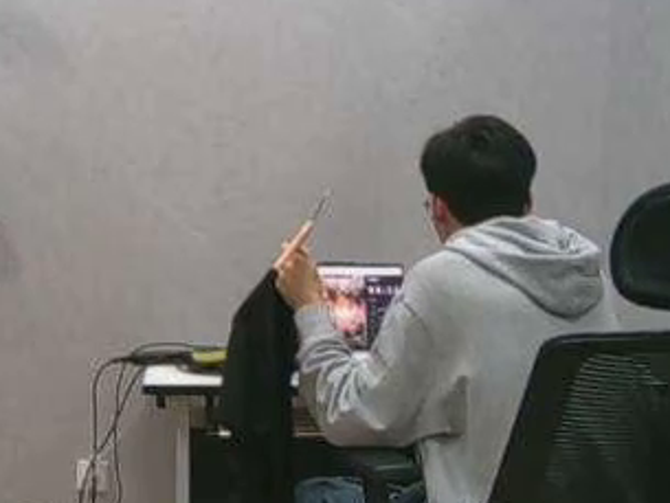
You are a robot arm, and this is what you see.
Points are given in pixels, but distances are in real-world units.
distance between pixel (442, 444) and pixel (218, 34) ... 1.4 m
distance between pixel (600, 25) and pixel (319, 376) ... 1.6 m
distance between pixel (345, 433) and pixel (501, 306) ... 0.3 m
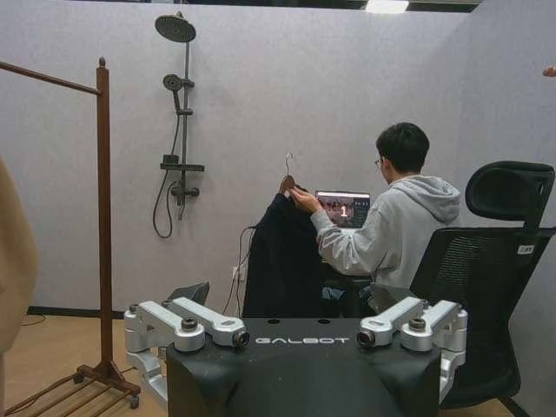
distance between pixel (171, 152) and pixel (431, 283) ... 1.9 m
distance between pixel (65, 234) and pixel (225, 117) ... 1.4 m
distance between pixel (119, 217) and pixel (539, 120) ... 2.5 m
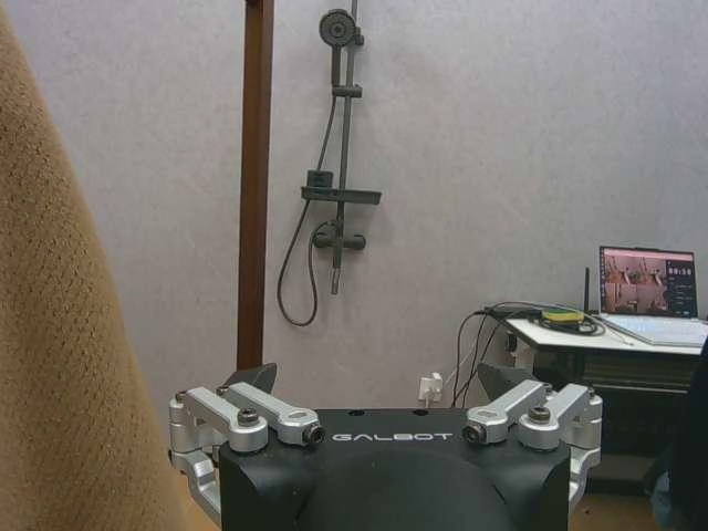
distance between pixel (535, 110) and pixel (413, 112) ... 0.4 m
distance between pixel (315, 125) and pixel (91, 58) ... 0.8 m
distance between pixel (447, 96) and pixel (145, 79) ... 1.1 m
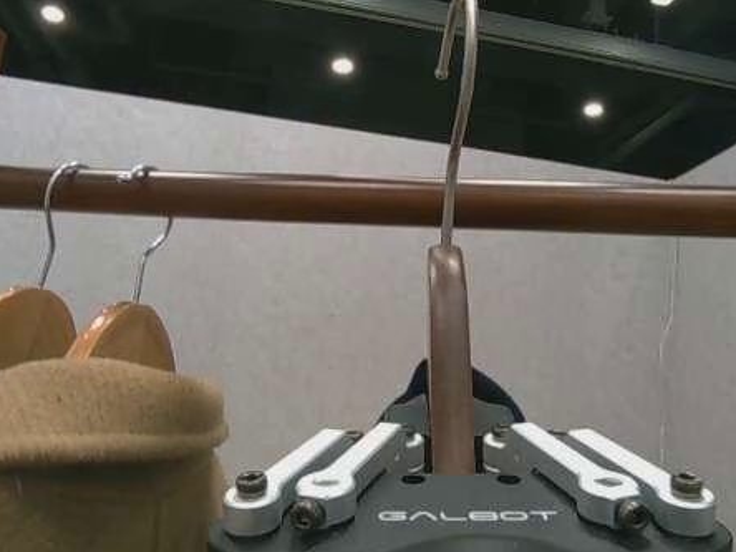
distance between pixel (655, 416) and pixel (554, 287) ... 0.5 m
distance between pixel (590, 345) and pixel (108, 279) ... 1.4 m
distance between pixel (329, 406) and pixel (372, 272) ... 0.4 m
